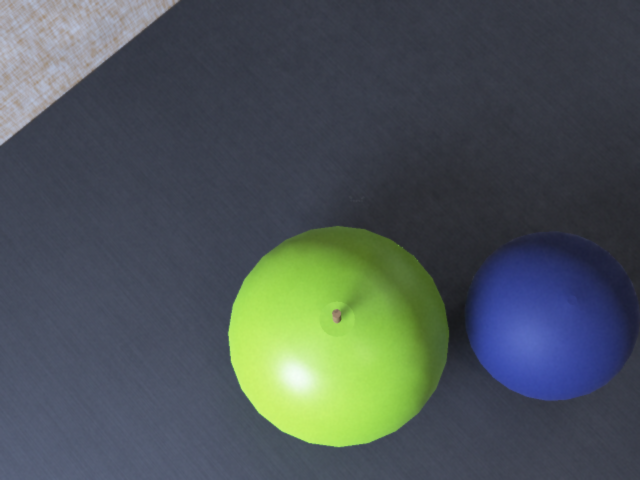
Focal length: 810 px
[request] nearer the camera? the ball seen at column 552, row 315 or pixel column 505, row 110
[reply] the ball seen at column 552, row 315
[request] Distance of pixel column 250, row 371 from the lens?
[reply] 9.8 inches
[request] Compared with pixel column 245, row 345, is pixel column 393, row 48 closer to the camera? (yes/no)
[reply] no
[request] What's the depth to pixel column 374, row 256?
[reply] 9.8 inches
[request] How far do you reckon pixel column 505, row 110 is from the ball seen at column 552, row 315?
[reply] 4.2 inches
[request] How far does pixel column 319, row 381 lie from the point of view of this shot?
[reply] 9.3 inches
[request] In this image, is pixel column 287, row 387 over 20 inches away from the camera? (yes/no)
[reply] no
